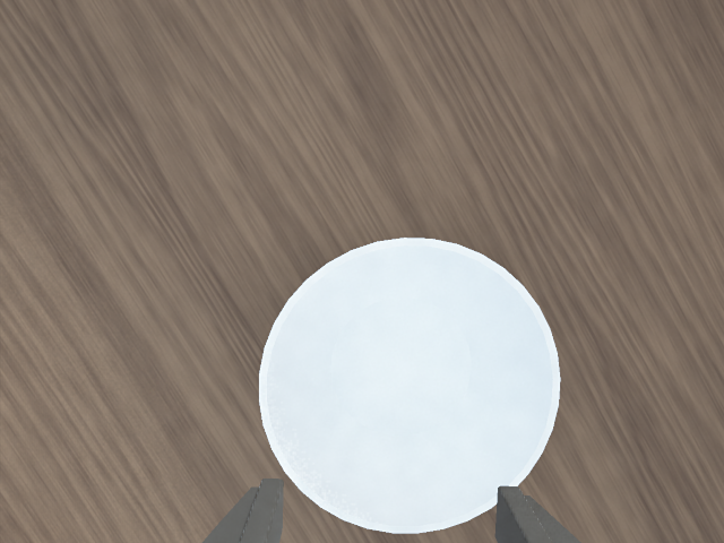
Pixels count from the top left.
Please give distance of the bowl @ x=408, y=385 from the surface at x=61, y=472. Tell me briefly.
The actual distance between the bowl @ x=408, y=385 and the surface at x=61, y=472 is close to 159 millimeters.

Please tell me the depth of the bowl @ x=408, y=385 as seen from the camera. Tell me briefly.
The bowl @ x=408, y=385 appears at a camera distance of 285 millimeters.

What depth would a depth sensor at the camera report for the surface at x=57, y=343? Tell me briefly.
The surface at x=57, y=343 sits 279 millimeters from the camera.

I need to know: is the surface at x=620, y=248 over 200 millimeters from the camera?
yes

